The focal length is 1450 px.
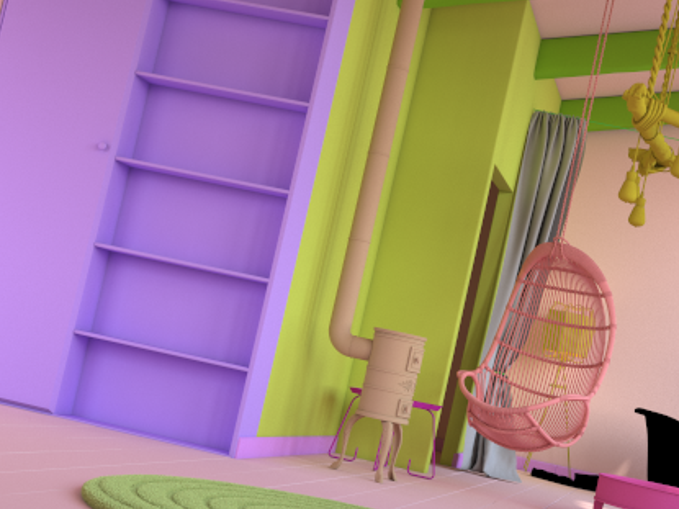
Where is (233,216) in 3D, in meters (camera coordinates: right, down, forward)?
(-0.57, -0.20, 7.88)

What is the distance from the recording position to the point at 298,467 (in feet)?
25.5

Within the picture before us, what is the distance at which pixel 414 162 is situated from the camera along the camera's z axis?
970 cm

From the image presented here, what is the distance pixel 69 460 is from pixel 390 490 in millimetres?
2274

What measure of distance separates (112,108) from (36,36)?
60 cm

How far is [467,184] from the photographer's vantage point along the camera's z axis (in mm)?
9599

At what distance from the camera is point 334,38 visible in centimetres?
772

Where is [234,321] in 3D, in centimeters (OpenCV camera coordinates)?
(-55, 36, 780)

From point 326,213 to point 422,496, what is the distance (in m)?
1.72

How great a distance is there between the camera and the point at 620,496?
800 cm

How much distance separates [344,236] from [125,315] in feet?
4.91

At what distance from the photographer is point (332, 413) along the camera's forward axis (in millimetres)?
9382

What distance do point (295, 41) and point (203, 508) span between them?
3776 mm

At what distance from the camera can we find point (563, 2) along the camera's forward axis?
32.1 ft

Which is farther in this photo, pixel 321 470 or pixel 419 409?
pixel 419 409

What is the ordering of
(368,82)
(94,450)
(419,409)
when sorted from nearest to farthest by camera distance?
(94,450), (368,82), (419,409)

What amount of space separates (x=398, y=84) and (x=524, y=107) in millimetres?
2472

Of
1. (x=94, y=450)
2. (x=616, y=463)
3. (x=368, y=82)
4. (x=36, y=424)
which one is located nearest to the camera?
(x=94, y=450)

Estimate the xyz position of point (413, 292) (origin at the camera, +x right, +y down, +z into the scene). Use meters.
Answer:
(0.49, 0.25, 9.60)

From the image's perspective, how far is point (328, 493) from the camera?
668cm

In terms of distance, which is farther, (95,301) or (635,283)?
(635,283)

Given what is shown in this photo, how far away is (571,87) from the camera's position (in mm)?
12199

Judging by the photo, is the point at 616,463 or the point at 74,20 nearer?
the point at 74,20
